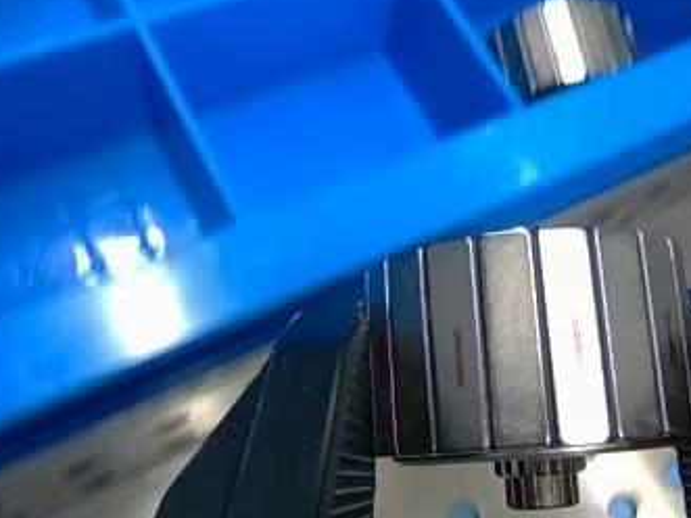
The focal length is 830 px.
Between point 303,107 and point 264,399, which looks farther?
point 303,107

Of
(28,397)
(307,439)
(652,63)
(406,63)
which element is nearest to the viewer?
(307,439)

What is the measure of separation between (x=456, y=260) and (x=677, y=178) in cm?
12.2

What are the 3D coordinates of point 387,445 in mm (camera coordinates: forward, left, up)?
(88, -5, -20)

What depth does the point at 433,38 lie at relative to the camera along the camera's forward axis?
0.182m

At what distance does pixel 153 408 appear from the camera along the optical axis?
0.460 feet

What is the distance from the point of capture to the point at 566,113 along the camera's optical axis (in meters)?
0.147

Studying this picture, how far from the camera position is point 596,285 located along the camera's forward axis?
0.082 meters

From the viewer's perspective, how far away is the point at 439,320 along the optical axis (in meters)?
0.086

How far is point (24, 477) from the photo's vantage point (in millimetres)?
142

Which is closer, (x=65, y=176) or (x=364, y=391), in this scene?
(x=364, y=391)

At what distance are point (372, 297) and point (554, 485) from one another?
0.092ft

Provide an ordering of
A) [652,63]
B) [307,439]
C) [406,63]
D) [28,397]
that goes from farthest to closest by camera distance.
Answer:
[406,63], [652,63], [28,397], [307,439]

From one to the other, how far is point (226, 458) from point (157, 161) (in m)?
0.125

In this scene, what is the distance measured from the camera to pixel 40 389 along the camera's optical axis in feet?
0.381

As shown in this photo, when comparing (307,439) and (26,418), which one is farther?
(26,418)

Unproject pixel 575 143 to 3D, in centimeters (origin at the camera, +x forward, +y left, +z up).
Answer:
(14.4, -4.1, 2.1)

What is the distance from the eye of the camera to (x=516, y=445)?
0.261 ft

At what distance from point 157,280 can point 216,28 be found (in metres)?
0.070

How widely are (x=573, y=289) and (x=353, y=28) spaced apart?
125mm

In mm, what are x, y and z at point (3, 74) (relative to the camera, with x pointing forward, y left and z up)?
(155, 62, 34)

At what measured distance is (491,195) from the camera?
138 millimetres

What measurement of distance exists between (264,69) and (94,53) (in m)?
0.041
